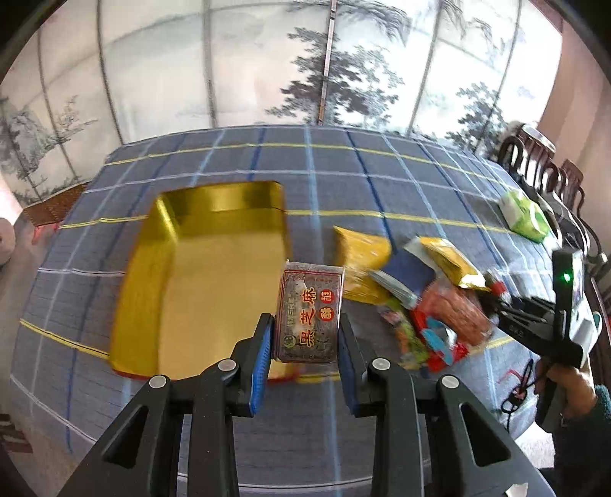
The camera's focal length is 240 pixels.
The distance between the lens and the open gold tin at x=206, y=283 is 251 mm.
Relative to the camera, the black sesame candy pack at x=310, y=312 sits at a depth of 109 mm.
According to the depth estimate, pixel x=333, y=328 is 106 mm from the camera.
